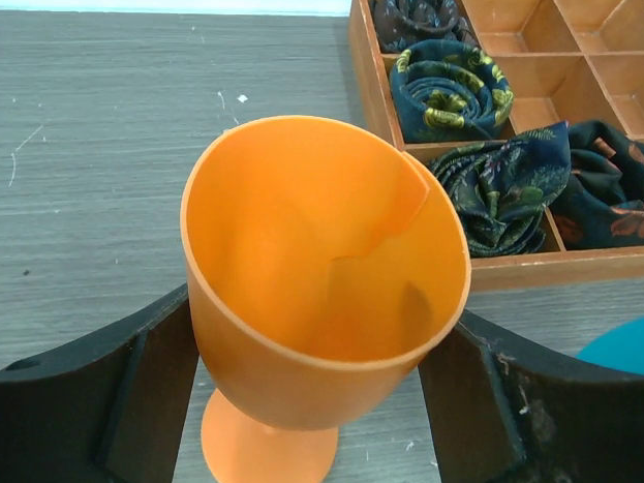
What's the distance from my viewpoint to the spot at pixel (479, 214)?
roughly 22.9 cm
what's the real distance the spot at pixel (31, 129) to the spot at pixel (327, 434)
roughly 30.5 cm
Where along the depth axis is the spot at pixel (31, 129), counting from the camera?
roughly 30.2 cm
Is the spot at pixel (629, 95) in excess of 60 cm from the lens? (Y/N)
N
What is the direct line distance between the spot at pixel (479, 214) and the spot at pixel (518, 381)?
roughly 17.1 cm
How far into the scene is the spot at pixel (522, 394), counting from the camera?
roughly 7.0 cm
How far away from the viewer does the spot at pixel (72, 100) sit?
roughly 31.7 cm
